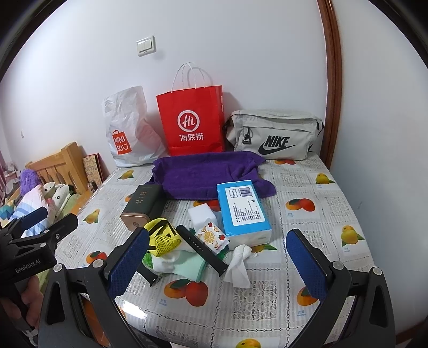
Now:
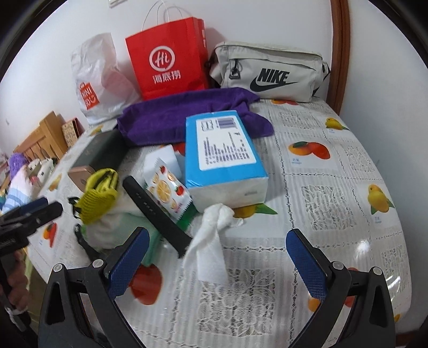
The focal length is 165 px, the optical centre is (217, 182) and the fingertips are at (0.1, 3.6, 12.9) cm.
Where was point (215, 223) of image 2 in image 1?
[241, 255]
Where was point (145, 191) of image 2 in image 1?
[194, 236]
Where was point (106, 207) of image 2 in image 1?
[174, 247]
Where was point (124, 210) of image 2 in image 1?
[182, 248]
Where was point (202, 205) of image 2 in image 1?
[233, 246]
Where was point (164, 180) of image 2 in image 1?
[210, 230]
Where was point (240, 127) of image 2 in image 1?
[254, 194]
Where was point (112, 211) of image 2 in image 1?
[175, 249]
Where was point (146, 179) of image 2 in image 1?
[195, 228]
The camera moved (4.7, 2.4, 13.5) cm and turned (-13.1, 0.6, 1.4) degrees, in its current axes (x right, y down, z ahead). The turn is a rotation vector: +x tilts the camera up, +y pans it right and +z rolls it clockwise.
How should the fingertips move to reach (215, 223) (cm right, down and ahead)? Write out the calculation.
Same point in image 1: (241, 255)
Lens distortion: too large to triangulate
Depth ≈ 17.5 cm
Right of the camera ≈ -0.2 cm
Down from the camera ≈ 4.5 cm
Offset = (right, down, depth) - fingertips = (-0.2, 4.5, 17.5) - (0.1, 3.6, 12.9) = (-0.3, 0.9, 4.6) cm
Between the fingers? no
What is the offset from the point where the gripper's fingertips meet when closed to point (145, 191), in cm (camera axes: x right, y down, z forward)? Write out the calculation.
Same point in image 1: (194, 236)
Lens distortion: too large to triangulate
Depth ≈ 20.1 cm
Right of the camera ≈ -9.5 cm
Down from the camera ≈ 1.2 cm
Offset = (right, down, depth) - fingertips = (-9.5, 1.2, 20.1) - (0.1, 3.6, 12.9) = (-9.6, -2.4, 7.2) cm
Between the fingers? no
